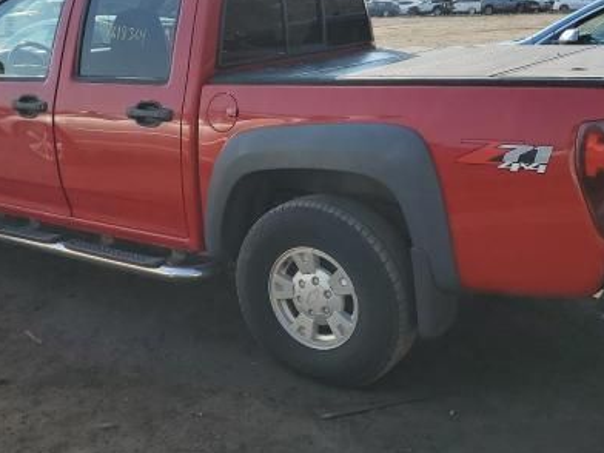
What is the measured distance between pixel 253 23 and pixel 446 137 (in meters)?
1.51

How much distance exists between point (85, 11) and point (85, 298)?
5.72 feet

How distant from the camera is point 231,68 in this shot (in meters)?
3.92

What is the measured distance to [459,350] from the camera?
409 cm

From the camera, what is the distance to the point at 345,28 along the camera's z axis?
16.0 feet

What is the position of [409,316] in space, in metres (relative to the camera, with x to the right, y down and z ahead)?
(0.45, 0.38, 3.42)

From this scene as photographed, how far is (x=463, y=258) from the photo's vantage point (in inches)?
124

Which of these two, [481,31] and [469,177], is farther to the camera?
[481,31]

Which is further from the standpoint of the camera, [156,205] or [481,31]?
[481,31]

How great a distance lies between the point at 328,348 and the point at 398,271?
1.76ft

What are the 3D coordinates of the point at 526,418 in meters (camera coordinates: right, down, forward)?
(0.95, 0.81, 3.46)

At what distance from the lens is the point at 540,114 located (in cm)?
282

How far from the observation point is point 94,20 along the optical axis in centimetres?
425

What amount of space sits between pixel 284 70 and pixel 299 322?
1285mm

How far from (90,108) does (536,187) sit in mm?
2360

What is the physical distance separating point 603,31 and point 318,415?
15.5 feet

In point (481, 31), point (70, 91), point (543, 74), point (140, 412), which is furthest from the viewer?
point (481, 31)

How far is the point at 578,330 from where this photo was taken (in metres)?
4.30

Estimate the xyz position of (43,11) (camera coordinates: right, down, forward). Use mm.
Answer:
(-1514, -1261, 4516)

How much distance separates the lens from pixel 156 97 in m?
3.85

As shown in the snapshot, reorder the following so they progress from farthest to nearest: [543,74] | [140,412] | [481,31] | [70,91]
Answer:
[481,31] → [70,91] → [140,412] → [543,74]

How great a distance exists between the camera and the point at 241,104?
11.7 ft
